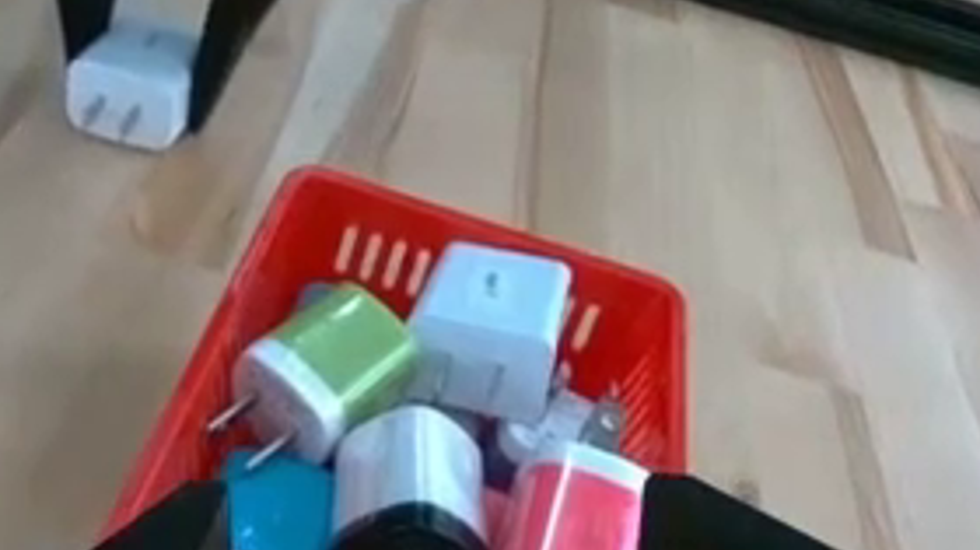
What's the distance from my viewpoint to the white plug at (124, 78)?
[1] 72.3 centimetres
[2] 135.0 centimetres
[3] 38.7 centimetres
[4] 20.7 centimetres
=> [3]
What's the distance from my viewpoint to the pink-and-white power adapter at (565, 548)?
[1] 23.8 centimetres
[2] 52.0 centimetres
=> [1]
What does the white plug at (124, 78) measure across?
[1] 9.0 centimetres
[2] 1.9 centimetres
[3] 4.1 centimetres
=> [3]
